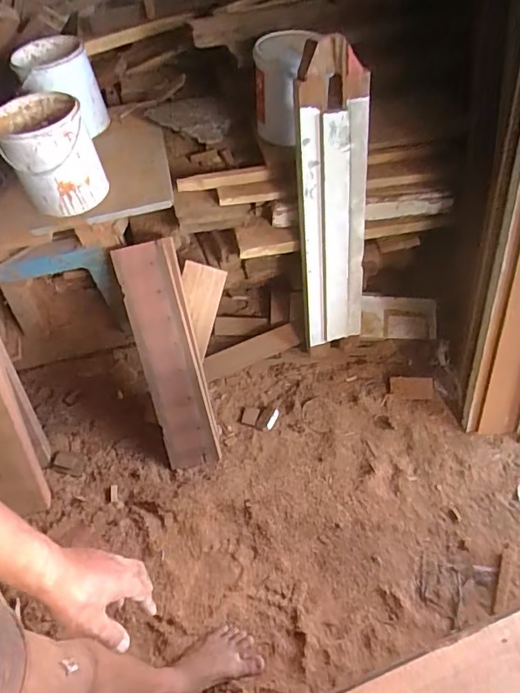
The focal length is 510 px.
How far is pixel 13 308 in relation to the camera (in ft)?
4.672

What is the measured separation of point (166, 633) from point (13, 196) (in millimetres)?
1027

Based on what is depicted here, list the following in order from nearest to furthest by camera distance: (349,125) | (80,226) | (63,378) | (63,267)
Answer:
(349,125), (80,226), (63,267), (63,378)

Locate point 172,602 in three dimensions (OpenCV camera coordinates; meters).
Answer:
(-0.199, 0.580, 1.149)

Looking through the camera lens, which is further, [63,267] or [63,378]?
[63,378]

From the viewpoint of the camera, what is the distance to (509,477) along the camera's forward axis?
1.255 metres

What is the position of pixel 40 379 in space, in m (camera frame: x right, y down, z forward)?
(-0.642, 0.096, 1.483)

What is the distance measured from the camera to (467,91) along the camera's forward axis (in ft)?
3.930

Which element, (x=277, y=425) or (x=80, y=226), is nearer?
(x=80, y=226)

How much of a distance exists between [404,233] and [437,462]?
23.53 inches

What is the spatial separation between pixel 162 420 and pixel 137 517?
0.800 feet

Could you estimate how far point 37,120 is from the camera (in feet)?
3.574

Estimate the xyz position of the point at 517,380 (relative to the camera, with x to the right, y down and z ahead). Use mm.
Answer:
(644, 86, 1266)

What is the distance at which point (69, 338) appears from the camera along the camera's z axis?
1500 mm

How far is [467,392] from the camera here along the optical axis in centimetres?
126.7

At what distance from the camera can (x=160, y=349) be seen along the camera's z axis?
4.046ft

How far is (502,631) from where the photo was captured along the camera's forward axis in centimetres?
51.8

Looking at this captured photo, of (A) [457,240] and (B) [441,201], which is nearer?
(B) [441,201]

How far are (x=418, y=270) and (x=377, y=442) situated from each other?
0.506 metres

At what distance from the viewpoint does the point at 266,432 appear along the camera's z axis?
1.375m

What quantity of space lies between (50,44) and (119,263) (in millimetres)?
582

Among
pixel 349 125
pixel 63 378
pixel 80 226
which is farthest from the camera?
pixel 63 378

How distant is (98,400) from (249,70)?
38.72 inches
